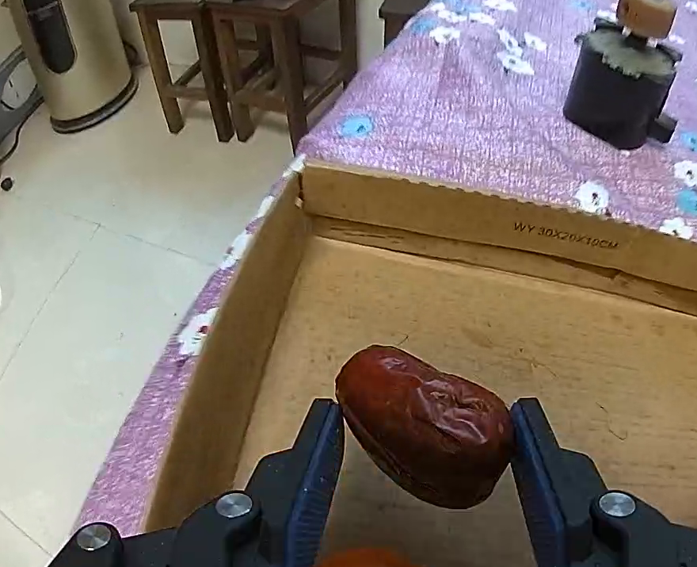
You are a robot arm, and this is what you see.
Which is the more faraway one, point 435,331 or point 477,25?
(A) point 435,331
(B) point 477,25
B
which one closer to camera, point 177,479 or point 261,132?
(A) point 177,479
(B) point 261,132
A
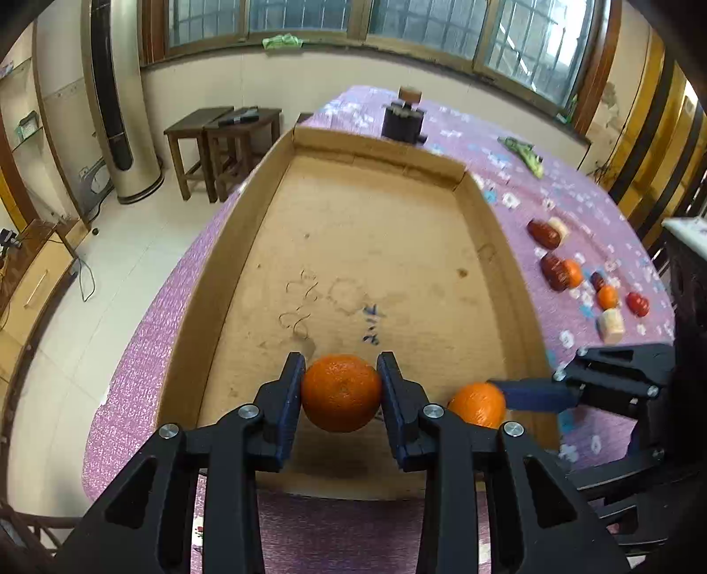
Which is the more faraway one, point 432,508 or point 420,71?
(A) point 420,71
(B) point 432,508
A
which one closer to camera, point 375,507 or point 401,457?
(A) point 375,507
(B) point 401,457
B
